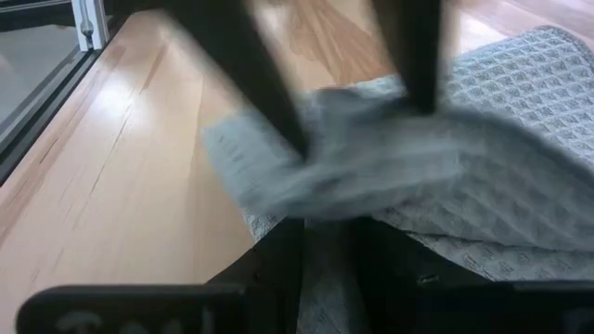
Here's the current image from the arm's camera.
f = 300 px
Comparing how far pixel (371,268) and pixel (94,83) are from the camera, the nearer is pixel (371,268).
Looking through the camera, pixel (336,72) is about twenty centimetres away.
From the lens, pixel (474,120) is about eleven centimetres away.
